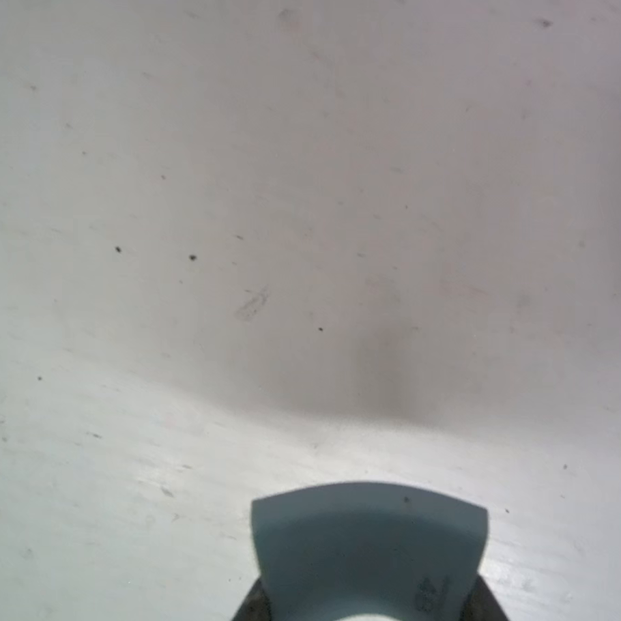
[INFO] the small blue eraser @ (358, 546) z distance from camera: 0.087 metres
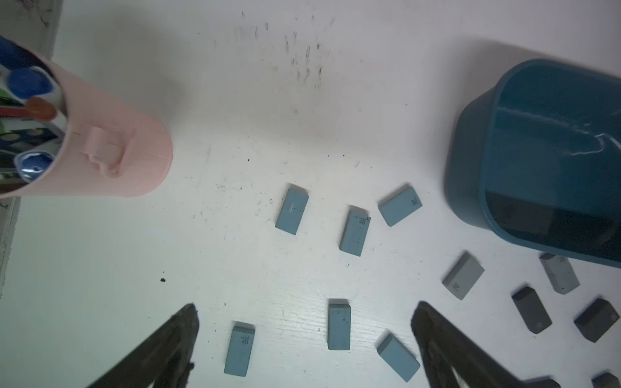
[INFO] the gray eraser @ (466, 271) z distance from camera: 0.253 metres
